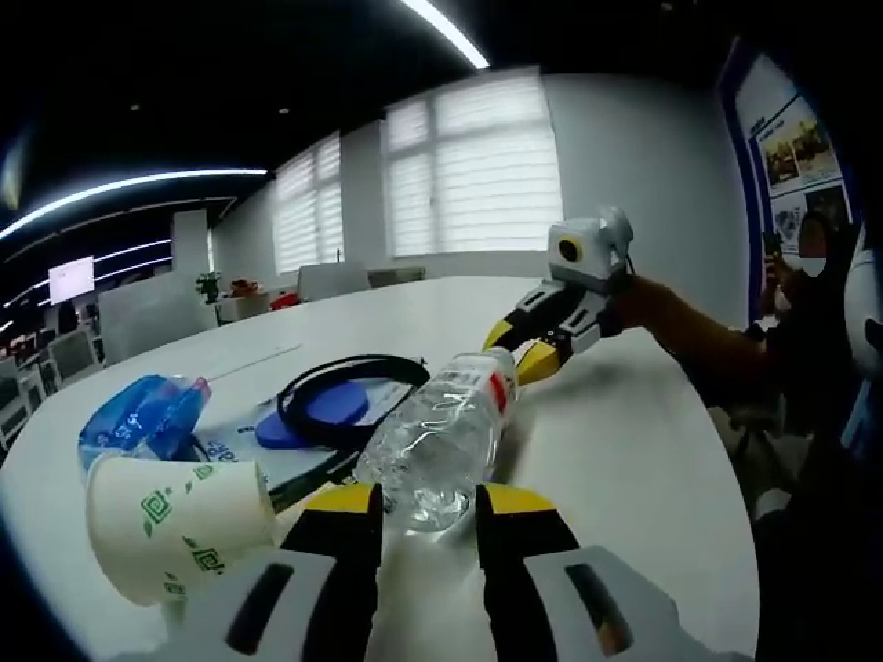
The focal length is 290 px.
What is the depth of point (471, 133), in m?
1.993
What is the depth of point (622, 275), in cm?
24.1
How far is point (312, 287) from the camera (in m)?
1.738
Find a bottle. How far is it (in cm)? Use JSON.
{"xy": [431, 451], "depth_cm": 11.9}
